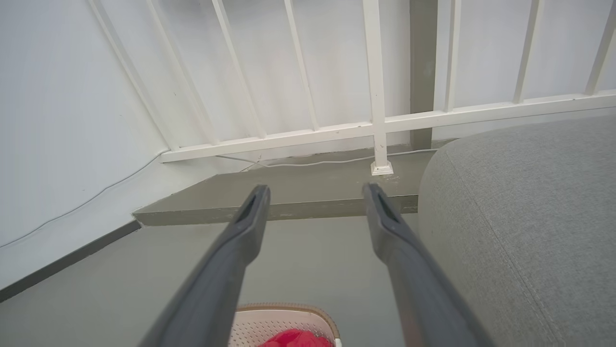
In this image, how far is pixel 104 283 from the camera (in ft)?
2.478

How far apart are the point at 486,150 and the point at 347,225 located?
1.475ft

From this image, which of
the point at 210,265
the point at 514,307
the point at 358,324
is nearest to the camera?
the point at 210,265

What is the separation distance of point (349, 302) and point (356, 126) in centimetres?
48.2

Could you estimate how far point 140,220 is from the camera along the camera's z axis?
965mm

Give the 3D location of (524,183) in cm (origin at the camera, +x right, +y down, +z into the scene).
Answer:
(26.0, 1.2, 27.3)

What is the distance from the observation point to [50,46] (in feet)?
2.145

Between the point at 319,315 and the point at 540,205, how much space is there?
34.5cm

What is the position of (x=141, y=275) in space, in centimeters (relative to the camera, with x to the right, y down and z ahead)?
(-53.7, 33.3, 74.9)

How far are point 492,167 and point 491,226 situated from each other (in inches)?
3.89

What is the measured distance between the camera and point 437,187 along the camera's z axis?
15.24 inches

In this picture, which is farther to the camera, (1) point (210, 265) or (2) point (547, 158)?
(2) point (547, 158)

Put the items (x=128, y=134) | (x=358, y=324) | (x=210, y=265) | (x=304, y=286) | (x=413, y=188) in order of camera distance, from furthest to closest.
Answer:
(x=128, y=134), (x=413, y=188), (x=304, y=286), (x=358, y=324), (x=210, y=265)

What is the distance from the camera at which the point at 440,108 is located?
835mm

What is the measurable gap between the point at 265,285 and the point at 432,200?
1.521ft

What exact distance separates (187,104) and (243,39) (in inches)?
12.99

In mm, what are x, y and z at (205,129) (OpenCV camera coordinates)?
(-368, -159, 852)

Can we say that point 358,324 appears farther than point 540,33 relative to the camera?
No

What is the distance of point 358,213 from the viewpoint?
2.435 feet

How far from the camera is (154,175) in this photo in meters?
0.945

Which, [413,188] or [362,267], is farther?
[413,188]

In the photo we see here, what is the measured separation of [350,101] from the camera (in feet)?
3.058

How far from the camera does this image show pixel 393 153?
0.888 m
